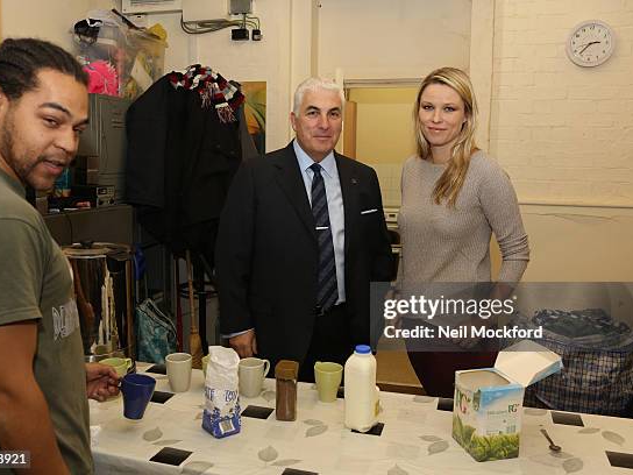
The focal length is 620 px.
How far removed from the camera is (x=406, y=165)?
2.22 m

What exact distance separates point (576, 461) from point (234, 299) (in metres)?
1.20

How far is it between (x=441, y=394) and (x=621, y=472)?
2.42ft

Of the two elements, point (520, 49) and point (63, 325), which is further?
point (520, 49)

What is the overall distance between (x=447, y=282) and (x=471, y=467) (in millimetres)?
799

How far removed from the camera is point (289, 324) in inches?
83.8

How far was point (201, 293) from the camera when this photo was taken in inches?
141

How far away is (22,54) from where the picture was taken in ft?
3.15

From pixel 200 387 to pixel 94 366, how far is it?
1.25 ft

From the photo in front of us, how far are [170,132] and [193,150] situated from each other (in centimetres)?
18

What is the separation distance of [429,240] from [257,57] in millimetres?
2418

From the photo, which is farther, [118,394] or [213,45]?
[213,45]

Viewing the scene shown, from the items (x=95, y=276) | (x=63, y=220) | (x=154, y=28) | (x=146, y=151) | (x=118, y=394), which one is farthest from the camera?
(x=154, y=28)

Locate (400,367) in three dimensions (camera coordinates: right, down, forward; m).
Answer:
(0.55, 0.85, 4.08)

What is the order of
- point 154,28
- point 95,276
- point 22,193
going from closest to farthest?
point 22,193 → point 95,276 → point 154,28

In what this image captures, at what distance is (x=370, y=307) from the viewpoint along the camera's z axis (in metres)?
2.23

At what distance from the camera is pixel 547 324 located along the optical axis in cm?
317

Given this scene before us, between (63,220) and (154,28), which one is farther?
(154,28)

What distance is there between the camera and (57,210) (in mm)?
2812

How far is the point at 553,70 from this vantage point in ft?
11.8

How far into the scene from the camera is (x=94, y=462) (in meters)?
1.33

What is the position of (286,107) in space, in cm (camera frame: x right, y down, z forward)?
(-19, -84, 400)

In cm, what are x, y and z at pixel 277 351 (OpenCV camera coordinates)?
(-14, 39, 216)
